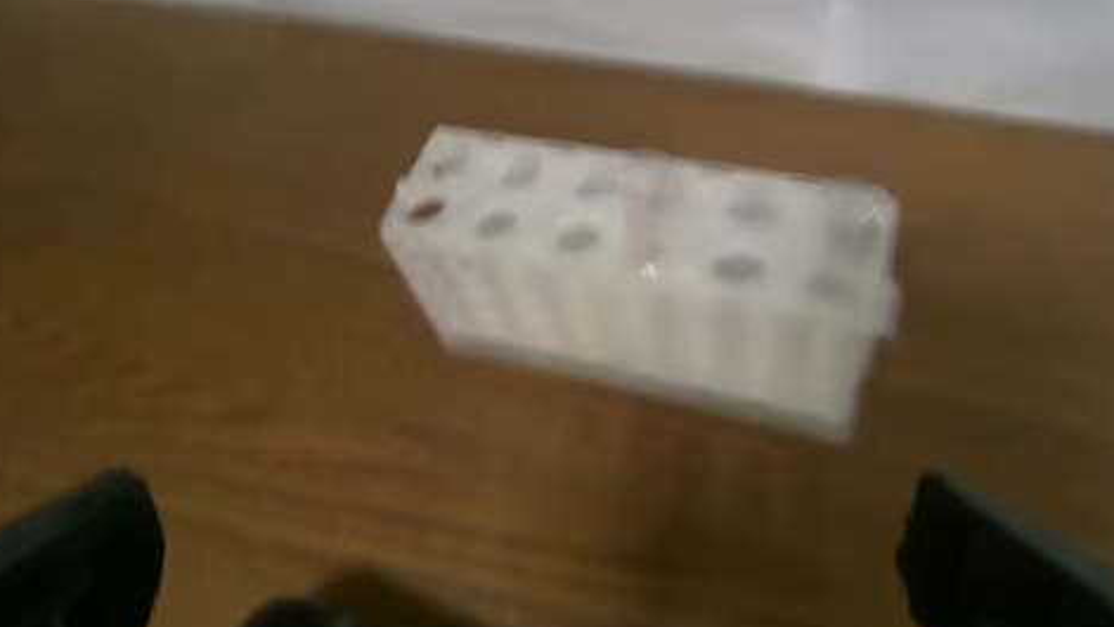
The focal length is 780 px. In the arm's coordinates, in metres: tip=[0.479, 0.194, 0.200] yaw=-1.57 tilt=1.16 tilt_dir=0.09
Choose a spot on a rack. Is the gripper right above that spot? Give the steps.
Rack: at (639, 275)
Spot straight below the gripper: below the image
Offset right in the image: about 0.013 m
Offset up in the image: about 0.130 m
Image right, in the arm's axes = (cos(yaw), sin(yaw)) = (cos(-1.57), sin(-1.57)) = (0.001, -1.000)
Image up, in the arm's axes = (-sin(yaw), cos(yaw)) = (1.000, 0.001)
Move = offset right * image right + offset up * image up = 0.013 * (0.001, -1.000) + 0.130 * (1.000, 0.001) = (0.130, -0.013) m
New position = tip + move = (0.479, 0.194) + (0.130, -0.013) = (0.609, 0.181) m
Distance to move = sqrt(0.130^2 + (-0.013)^2) = 0.131 m
Lined up (within 0.02 m)? 0.131 >= 0.02, so no
